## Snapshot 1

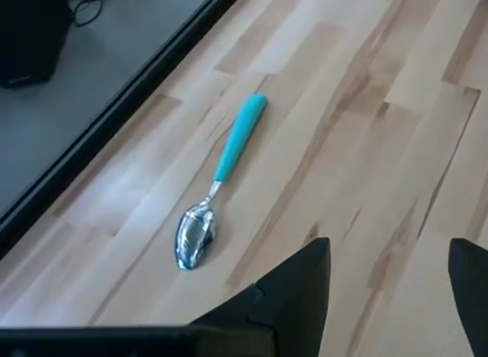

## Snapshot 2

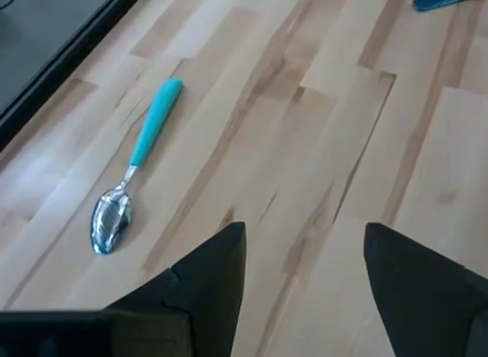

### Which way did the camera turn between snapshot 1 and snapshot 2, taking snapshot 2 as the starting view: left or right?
left

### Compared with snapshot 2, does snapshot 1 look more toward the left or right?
left

